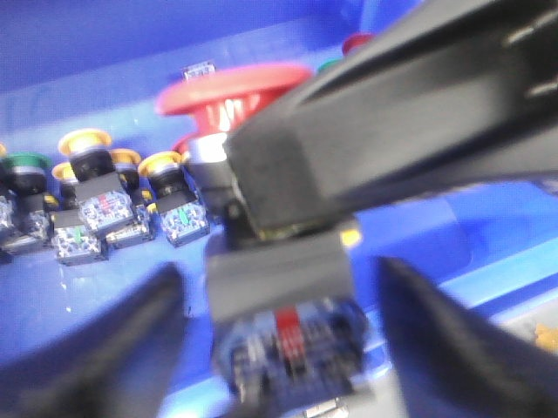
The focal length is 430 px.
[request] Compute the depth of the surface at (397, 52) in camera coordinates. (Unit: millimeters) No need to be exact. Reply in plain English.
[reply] The surface at (397, 52) sits 84 mm from the camera.
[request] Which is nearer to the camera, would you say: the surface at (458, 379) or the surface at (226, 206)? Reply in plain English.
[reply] Of the surface at (458, 379) and the surface at (226, 206), the lower depth value goes to the surface at (458, 379).
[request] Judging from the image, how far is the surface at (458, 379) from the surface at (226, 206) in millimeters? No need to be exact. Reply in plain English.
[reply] Measured point to point, the surface at (458, 379) and the surface at (226, 206) are 66 mm apart.
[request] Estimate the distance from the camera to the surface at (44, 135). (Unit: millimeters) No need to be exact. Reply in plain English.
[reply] The depth of the surface at (44, 135) is 393 mm.
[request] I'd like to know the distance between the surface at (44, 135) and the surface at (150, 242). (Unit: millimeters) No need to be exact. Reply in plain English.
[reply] The surface at (44, 135) and the surface at (150, 242) sit about 145 mm from each other.
